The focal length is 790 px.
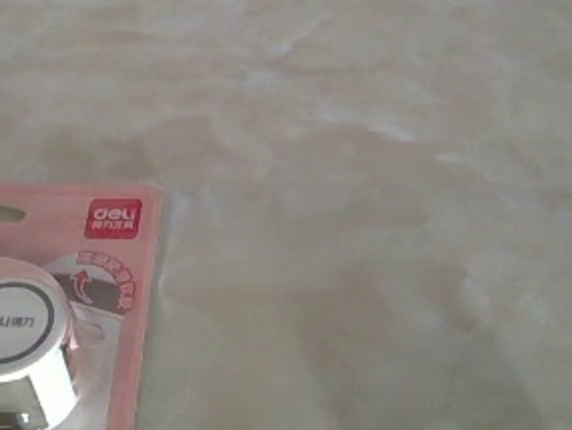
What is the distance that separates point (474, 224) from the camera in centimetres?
23.6

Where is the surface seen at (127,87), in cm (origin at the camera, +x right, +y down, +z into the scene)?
(-5.5, -4.4, 26.9)

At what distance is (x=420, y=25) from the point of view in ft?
0.986

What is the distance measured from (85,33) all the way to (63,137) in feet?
0.185

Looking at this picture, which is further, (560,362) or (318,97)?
(318,97)

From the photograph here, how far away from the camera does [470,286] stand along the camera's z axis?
0.221m

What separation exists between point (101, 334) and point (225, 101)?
3.97 inches

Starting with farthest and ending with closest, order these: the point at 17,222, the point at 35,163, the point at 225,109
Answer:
the point at 225,109, the point at 35,163, the point at 17,222

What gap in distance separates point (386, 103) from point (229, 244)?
0.264ft

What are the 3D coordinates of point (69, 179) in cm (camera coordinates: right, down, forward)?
(-6.7, -1.1, 23.9)

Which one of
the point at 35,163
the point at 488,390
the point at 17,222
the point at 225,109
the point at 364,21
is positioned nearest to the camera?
the point at 488,390

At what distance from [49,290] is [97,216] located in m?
0.049

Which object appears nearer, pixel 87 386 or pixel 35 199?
pixel 87 386

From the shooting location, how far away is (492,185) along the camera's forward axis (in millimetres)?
247

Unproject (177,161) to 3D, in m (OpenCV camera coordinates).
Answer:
(-0.034, -0.017, 0.246)

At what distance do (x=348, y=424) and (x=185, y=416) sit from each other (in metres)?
0.039

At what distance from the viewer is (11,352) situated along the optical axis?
0.551ft

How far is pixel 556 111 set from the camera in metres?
0.271

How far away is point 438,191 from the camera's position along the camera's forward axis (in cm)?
24.4

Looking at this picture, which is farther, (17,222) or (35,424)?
(17,222)

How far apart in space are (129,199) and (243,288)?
45 millimetres

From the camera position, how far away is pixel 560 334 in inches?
8.36

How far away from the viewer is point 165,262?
0.723ft
